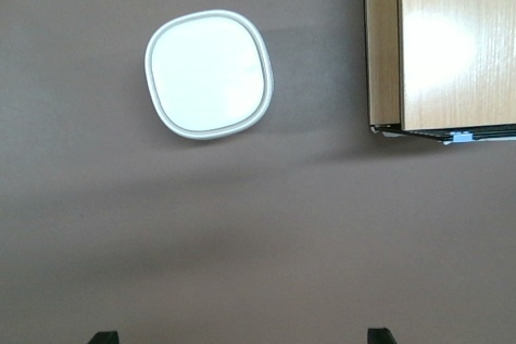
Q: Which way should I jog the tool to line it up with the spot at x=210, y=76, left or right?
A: left
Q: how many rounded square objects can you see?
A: just one
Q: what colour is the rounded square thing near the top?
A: it's white with a greyish rim.
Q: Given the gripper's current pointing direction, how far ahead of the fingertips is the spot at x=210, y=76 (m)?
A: 0.308 meters
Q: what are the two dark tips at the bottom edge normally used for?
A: they look like gripper fingertips, which are used for grabbing and holding things.
